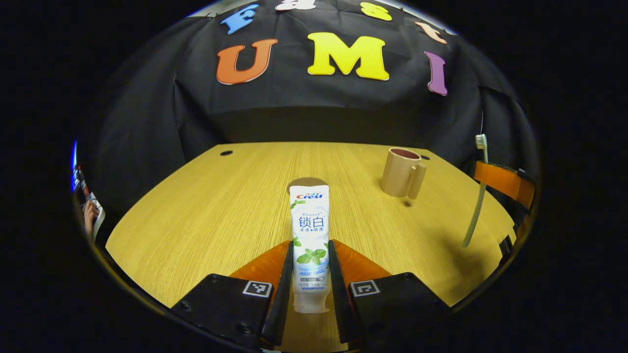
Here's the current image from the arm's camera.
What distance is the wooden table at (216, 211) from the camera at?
26.4 cm
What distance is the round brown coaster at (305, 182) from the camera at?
36.8 cm
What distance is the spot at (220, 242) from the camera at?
19.7 cm
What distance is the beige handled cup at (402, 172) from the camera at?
28.4 cm
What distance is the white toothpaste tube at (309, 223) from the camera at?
12.6 cm
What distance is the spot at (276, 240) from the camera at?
21.7 cm
